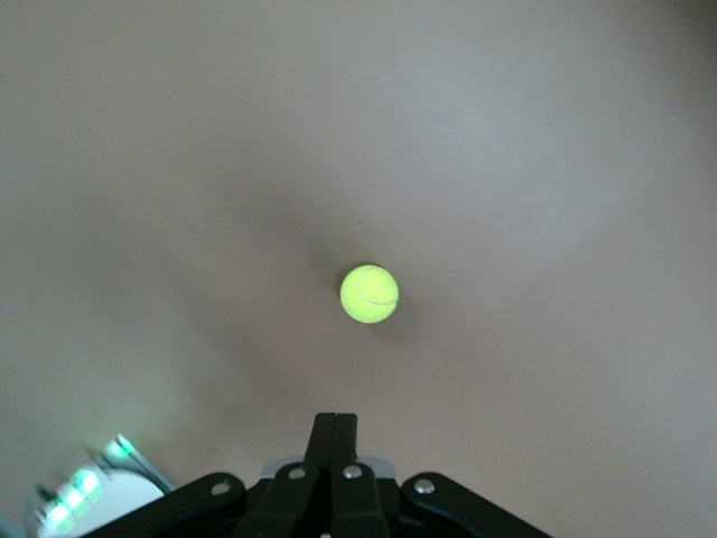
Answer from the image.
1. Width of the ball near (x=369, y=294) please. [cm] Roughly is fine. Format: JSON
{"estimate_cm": 7}
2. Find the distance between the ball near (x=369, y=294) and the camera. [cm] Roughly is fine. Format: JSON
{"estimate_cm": 49}
